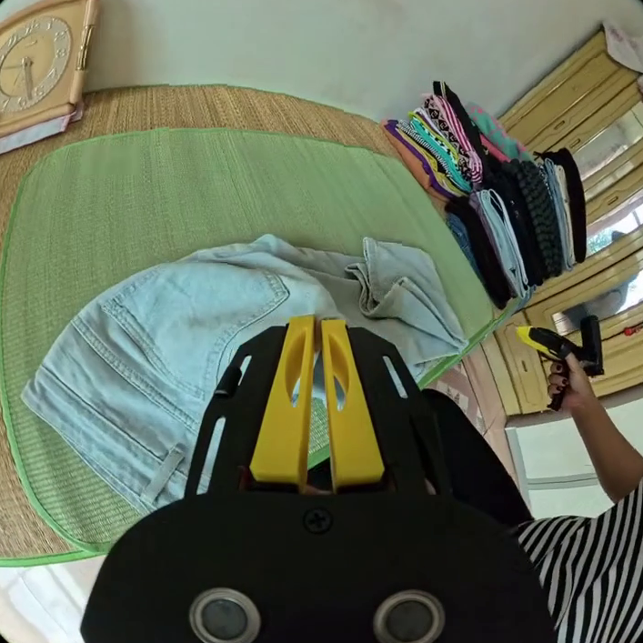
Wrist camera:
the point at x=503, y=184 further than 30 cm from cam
yep
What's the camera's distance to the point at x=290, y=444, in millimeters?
68 mm
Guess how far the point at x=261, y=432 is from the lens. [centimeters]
7 cm
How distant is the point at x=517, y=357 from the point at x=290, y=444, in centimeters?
203 cm
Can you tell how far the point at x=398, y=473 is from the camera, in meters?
0.06 m
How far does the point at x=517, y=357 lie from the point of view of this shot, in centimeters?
152 cm
